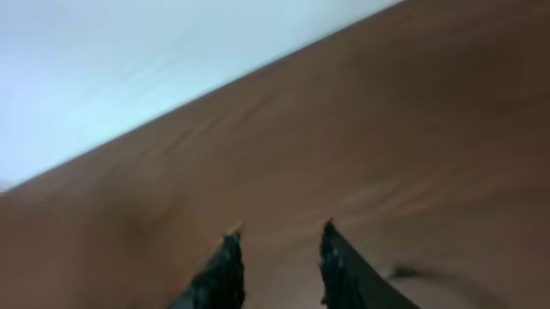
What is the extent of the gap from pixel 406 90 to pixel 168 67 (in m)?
0.432

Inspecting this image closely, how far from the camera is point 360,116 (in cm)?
45.8

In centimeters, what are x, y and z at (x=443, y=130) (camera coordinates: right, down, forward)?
(24.6, -3.2, 39.8)

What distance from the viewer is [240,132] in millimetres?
555

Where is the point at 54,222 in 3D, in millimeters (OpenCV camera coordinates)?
(-584, 186, 740)

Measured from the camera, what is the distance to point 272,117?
532 mm

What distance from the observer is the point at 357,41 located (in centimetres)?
49.9

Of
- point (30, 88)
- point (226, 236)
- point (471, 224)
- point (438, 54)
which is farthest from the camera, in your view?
point (30, 88)

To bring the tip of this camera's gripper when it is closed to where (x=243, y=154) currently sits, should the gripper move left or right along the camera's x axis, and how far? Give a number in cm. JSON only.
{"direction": "left", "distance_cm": 5.5}

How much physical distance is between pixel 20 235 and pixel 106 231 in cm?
37.4

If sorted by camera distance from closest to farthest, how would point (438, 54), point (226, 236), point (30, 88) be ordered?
point (438, 54)
point (226, 236)
point (30, 88)

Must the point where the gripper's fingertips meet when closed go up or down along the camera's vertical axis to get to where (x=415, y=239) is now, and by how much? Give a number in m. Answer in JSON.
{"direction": "down", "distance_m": 0.083}

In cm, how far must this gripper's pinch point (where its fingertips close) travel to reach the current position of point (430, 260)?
35.5

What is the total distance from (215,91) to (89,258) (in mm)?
486

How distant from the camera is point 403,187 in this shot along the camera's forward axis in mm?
401

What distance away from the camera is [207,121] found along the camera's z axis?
1.969ft

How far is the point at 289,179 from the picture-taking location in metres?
0.482

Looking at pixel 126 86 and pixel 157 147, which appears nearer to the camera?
pixel 126 86

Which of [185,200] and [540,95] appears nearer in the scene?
[540,95]

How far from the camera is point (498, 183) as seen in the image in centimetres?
35.4

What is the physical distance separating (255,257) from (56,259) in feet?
1.869

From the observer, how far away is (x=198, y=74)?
57.2 centimetres

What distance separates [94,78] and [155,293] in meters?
0.434

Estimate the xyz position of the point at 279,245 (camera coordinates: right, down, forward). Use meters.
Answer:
(0.012, 0.152, 0.456)

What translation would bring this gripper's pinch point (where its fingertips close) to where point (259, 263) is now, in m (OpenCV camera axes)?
(-0.022, 0.148, 0.369)

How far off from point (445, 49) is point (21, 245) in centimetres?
112.0

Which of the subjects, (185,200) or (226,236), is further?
(185,200)
